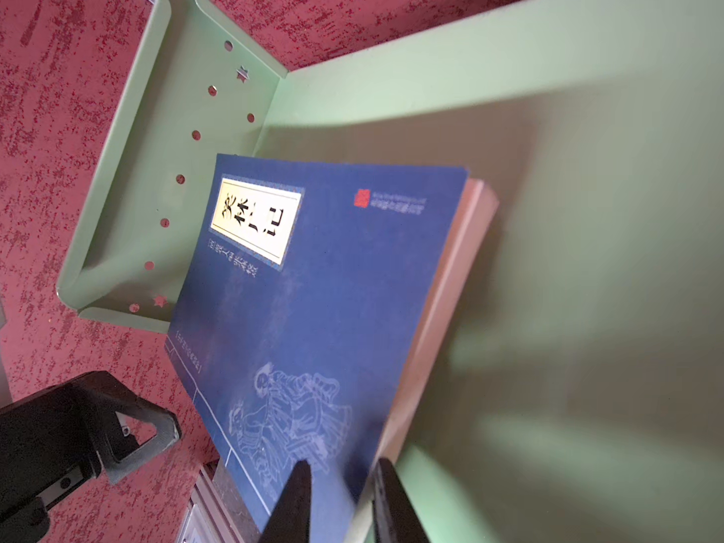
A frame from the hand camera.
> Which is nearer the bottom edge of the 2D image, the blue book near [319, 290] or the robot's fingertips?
the robot's fingertips
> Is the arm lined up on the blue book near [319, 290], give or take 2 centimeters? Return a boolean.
false
